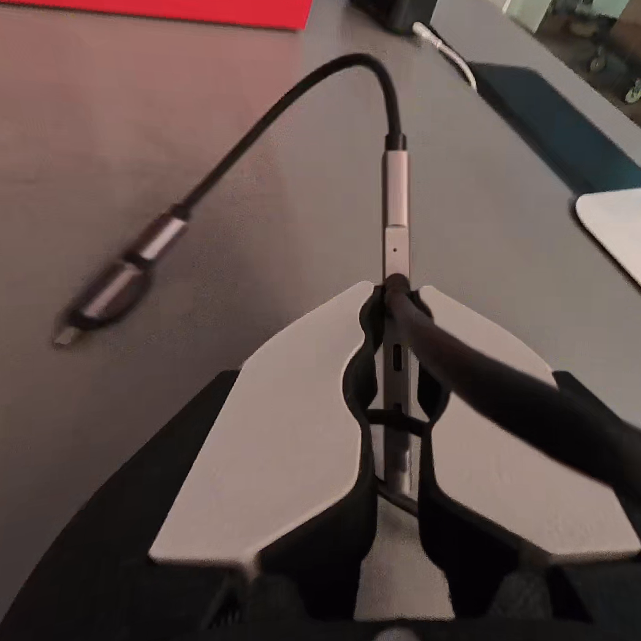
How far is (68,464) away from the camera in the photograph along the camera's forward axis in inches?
6.41

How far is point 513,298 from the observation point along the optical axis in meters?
0.25

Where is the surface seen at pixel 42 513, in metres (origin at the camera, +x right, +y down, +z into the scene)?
(-0.074, 0.054, 0.154)

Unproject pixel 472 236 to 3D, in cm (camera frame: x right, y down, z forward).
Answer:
(9.1, -4.9, 27.5)

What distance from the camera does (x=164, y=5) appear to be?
0.34 m

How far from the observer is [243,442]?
0.08 metres

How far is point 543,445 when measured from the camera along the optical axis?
0.176 feet

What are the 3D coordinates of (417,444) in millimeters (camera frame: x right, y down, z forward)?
(38, 47, 182)

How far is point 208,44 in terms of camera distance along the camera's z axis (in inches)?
13.38

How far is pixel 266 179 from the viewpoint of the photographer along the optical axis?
26.6 cm

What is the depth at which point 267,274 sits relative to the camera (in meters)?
0.23

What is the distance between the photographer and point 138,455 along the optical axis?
85 mm
